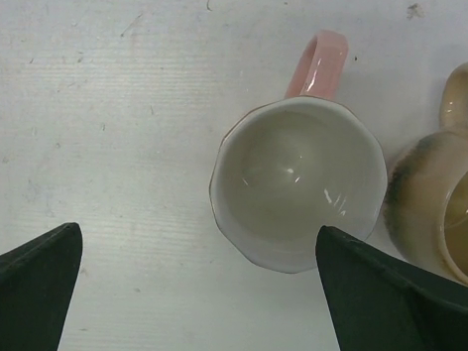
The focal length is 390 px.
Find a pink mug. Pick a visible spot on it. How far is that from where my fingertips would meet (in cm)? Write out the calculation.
Where the fingertips would meet: at (198, 232), depth ≈ 14.9 cm
Pink mug: at (299, 169), depth ≈ 29.1 cm
Forward = object depth − fingertip depth = 29.1 − 14.9 = 14.2 cm
Right of the fingertips ≈ 7.3 cm
Down from the fingertips ≈ -2.9 cm
Total distance = √(forward² + right² + down²) = √(14.2² + 7.3² + (-2.9)²) = 16.2 cm
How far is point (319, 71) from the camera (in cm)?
18.7
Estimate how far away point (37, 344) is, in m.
0.109
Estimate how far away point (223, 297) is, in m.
0.310
